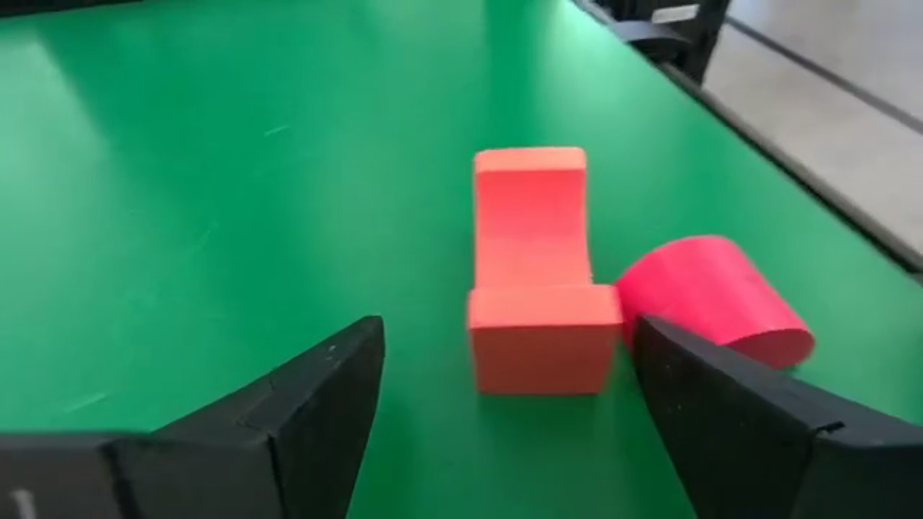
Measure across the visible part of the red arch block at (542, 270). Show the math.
Real size ≈ 5.8 cm
Edges: (539, 149), (546, 392)
Size in pixels = sqrt((546 - 539)^2 + (392 - 149)^2) = 243 px
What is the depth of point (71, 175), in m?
0.19
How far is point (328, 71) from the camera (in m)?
0.24
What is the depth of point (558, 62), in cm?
23.1
